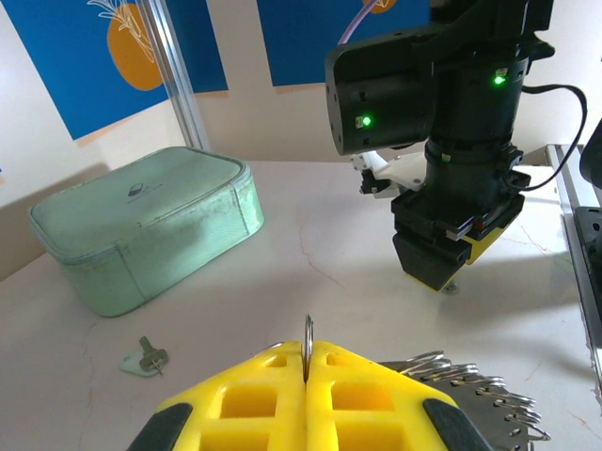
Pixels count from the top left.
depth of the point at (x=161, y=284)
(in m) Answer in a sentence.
The point at (x=161, y=284) lies at roughly 0.44 meters from the camera.
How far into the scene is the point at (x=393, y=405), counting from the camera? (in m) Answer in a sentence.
The estimated depth of the point at (x=393, y=405) from the camera is 0.07 meters.
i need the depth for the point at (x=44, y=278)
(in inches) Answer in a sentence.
The estimated depth of the point at (x=44, y=278) from the camera is 20 inches.
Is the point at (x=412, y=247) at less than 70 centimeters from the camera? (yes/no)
yes
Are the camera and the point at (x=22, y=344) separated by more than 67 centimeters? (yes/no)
no
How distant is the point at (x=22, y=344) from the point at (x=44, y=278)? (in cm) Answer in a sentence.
The point at (x=22, y=344) lies at a distance from the point at (x=44, y=278) of about 14 centimeters.
